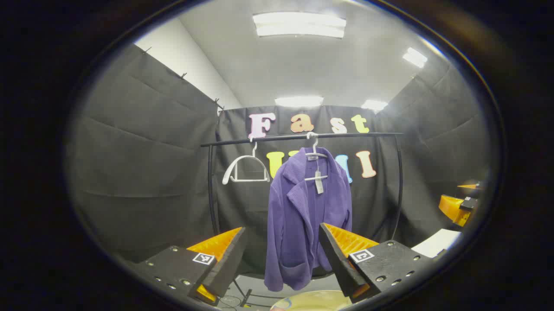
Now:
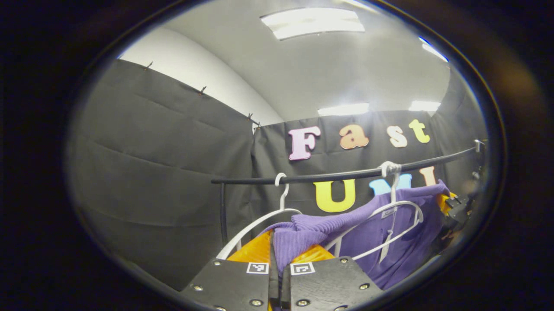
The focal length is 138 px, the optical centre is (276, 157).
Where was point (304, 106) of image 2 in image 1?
[263, 95]
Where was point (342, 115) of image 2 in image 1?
[294, 106]
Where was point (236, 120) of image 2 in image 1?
[206, 103]
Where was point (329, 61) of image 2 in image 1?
[296, 59]
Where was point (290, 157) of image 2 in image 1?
[248, 136]
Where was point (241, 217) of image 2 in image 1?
[207, 188]
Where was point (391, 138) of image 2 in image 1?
[333, 127]
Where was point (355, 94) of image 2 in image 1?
[313, 89]
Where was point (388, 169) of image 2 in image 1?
[311, 135]
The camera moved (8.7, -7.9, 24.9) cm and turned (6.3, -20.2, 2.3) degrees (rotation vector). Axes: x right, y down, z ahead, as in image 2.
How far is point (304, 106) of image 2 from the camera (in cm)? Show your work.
Same point in image 1: (263, 95)
Lens distortion: too large to triangulate
Depth ~ 264.2 cm
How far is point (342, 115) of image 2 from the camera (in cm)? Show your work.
Same point in image 1: (294, 106)
Lens distortion: too large to triangulate
Depth ~ 110.2 cm
